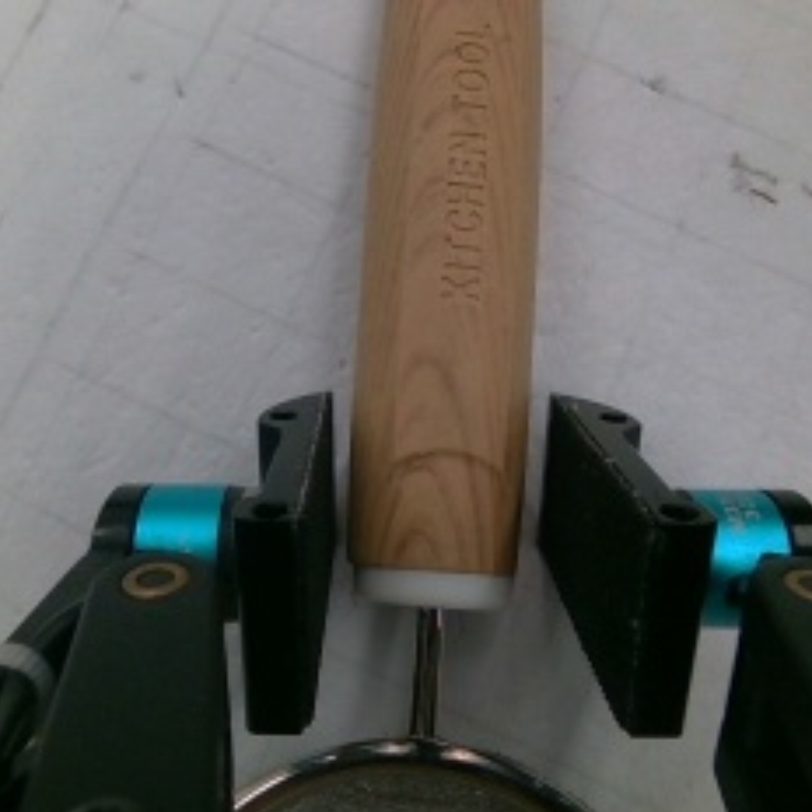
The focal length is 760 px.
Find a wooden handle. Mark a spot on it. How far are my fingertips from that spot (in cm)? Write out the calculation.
Where the fingertips would meet: pixel (432, 470), depth ≈ 11.4 cm
Wooden handle: pixel (456, 124), depth ≈ 8.6 cm
Forward = object depth − fingertip depth = 8.6 − 11.4 = -2.8 cm
Right of the fingertips ≈ 0.0 cm
Down from the fingertips ≈ -4.1 cm
Straight-line distance = √(forward² + right² + down²) = √((-2.8)² + 0.0² + (-4.1)²) = 5.0 cm
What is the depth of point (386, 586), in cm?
8.3
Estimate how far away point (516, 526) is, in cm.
8.6
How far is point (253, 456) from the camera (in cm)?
11.0
